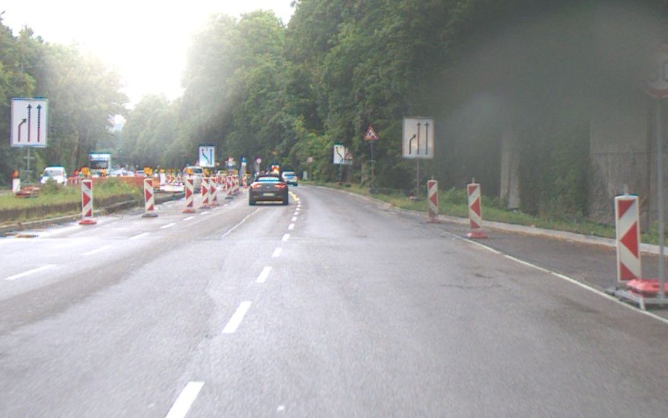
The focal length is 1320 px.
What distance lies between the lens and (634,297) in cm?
1623

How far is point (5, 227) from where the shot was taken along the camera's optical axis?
1364 inches

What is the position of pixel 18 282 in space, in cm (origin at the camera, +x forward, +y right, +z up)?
(1908, -445, -97)

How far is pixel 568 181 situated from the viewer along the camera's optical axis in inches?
1826

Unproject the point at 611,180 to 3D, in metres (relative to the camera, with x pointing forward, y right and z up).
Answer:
(36.42, 7.74, 0.75)

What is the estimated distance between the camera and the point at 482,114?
70.0 m

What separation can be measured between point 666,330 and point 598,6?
22.3 m

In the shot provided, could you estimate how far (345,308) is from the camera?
50.5 ft

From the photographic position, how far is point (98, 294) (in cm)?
1707

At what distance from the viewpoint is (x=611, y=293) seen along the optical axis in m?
17.3

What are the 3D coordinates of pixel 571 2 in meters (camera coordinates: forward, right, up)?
(35.61, 6.50, 5.35)

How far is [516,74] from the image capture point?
63168mm

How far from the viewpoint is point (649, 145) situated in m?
35.4

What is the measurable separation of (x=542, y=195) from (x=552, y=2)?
623 inches
